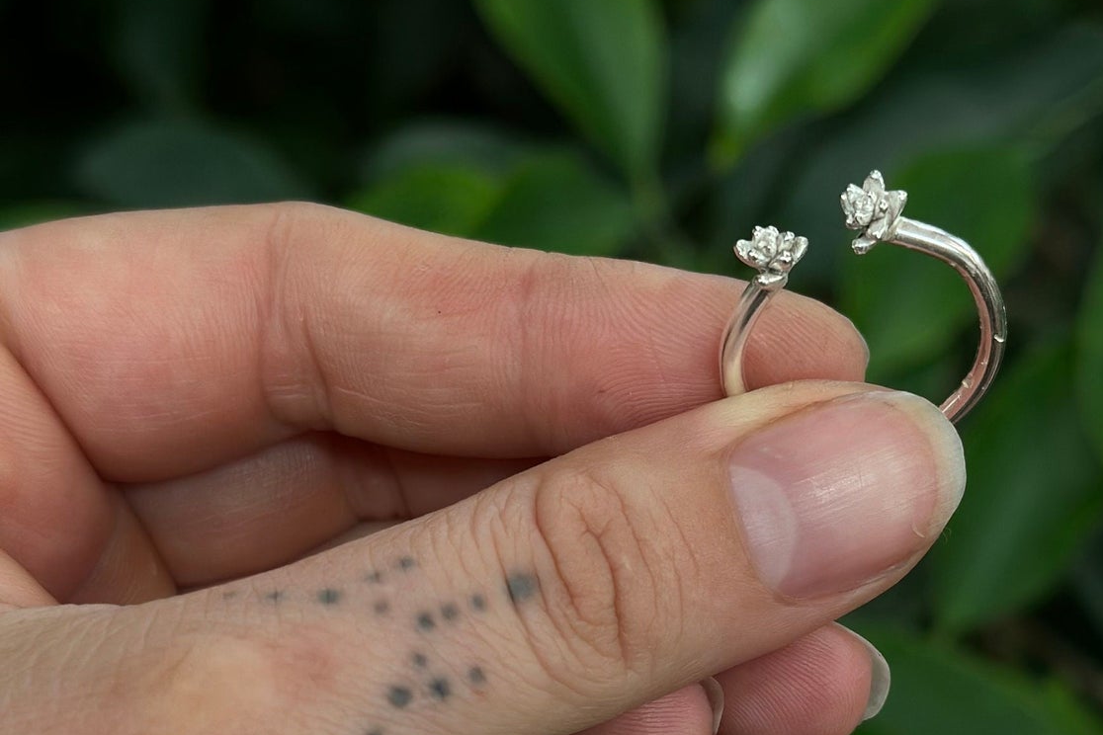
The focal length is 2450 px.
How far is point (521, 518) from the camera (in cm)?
17.5
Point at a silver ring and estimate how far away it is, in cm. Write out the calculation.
Pixel: (869, 231)
Edge pixels: (735, 254), (998, 296)
Size in the image = sqrt((998 - 735)^2 + (296 - 254)^2) = 266 px
Actual size: about 2.1 cm
Depth = focal length * actual size / size in the image = 2450 * 2.1 / 266 = 19.3 cm
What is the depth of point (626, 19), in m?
0.238
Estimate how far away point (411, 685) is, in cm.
17.1
